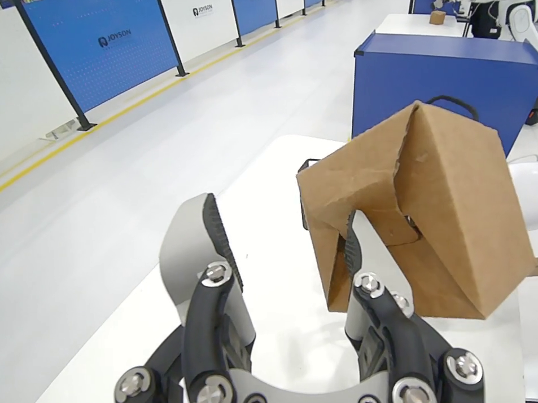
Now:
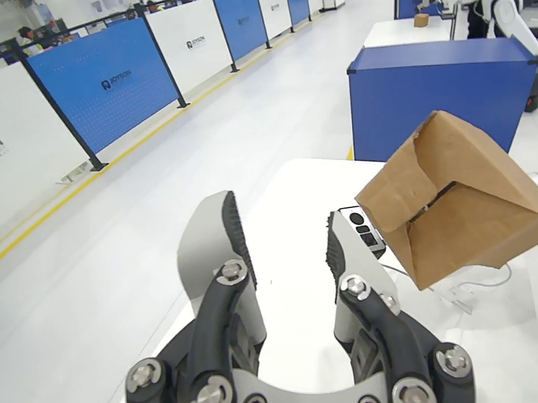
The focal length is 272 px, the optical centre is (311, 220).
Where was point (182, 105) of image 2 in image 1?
[181, 73]
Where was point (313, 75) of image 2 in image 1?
[320, 61]
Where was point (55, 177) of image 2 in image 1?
[38, 132]
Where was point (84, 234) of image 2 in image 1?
[64, 194]
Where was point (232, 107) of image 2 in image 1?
[233, 82]
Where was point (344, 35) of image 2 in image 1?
[356, 25]
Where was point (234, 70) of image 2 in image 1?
[239, 45]
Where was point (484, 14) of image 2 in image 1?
[498, 18]
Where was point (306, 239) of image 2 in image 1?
[290, 215]
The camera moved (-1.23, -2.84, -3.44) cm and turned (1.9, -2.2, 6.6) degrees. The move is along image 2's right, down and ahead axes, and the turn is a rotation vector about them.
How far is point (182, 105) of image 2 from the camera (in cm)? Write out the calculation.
In image 1: (181, 73)
Lens distortion: small
Corrected for the turn = (181, 73) rotated by (-1.9, 2.2, -6.6) degrees = (181, 102)
Shift in y = 102 - 105 = -3 px, too small to triangulate
Depth by eye: about 349.0 cm
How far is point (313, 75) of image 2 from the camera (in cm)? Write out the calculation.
In image 1: (320, 61)
Lens distortion: small
Corrected for the turn = (320, 61) rotated by (-1.9, 2.2, -6.6) degrees = (313, 72)
Shift in y = 72 - 75 = -3 px, too small to triangulate
Depth by eye: about 352.1 cm
